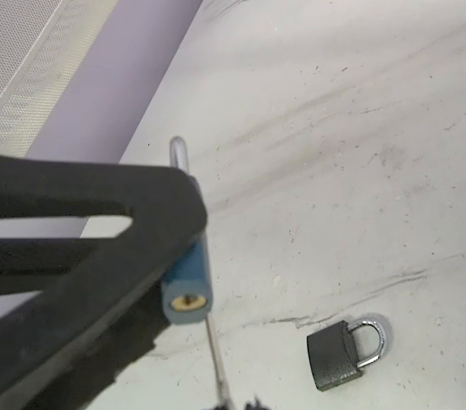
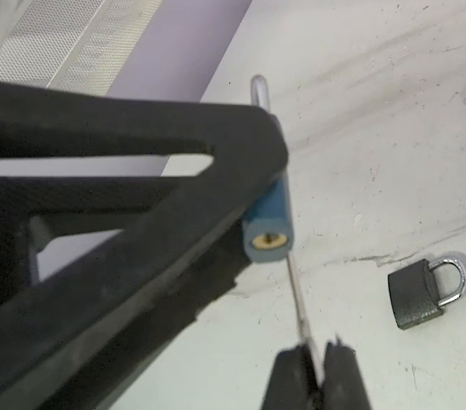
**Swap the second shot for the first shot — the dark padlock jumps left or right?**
left

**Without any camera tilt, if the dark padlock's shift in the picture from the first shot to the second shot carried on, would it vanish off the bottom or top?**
top

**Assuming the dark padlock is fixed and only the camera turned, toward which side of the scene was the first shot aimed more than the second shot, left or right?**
right

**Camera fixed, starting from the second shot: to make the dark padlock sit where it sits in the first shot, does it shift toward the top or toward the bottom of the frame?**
toward the bottom

